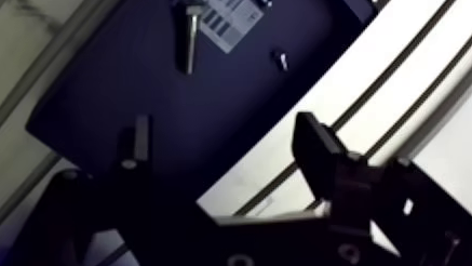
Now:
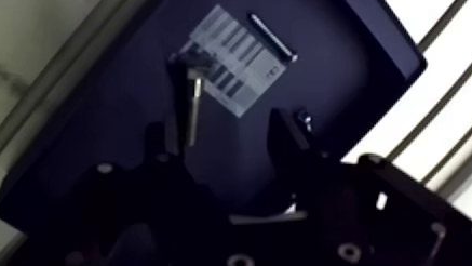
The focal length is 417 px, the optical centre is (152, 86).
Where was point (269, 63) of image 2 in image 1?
[250, 9]
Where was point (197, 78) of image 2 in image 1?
[193, 15]
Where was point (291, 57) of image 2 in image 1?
[266, 3]
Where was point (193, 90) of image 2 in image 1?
[191, 25]
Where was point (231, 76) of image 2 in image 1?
[220, 18]
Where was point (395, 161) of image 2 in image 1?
[365, 105]
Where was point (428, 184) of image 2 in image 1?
[398, 131]
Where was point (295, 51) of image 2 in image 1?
out of view
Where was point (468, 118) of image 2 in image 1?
[429, 71]
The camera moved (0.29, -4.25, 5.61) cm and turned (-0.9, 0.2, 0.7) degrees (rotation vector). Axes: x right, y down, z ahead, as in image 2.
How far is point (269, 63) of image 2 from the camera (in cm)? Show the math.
In image 1: (250, 9)
Lens distortion: small
Without the rotation = (250, 9) rotated by (0.9, -0.2, -0.7) degrees = (248, 1)
Parallax in y = 1 - 63 = -62 px
Pixels from centre = 1 - 86 = -85 px
Depth = (focal length * move down - pixels from centre * move ahead) / parallax = (417 * (-4.25) - (-85) * 5.61) / (-62) = (-1772.25 - (-476.85)) / (-62) = -1295.4 / (-62) = 20.9 cm
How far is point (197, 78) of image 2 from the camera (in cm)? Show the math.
In image 1: (193, 15)
Lens distortion: small
Without the rotation = (193, 15) rotated by (0.9, -0.2, -0.7) degrees = (191, 8)
Parallax in y = 8 - 78 = -70 px
Pixels from centre = 8 - 86 = -78 px
Depth = (focal length * move down - pixels from centre * move ahead) / parallax = (417 * (-4.25) - (-78) * 5.61) / (-70) = (-1772.25 - (-437.58)) / (-70) = -1334.67 / (-70) = 19.1 cm
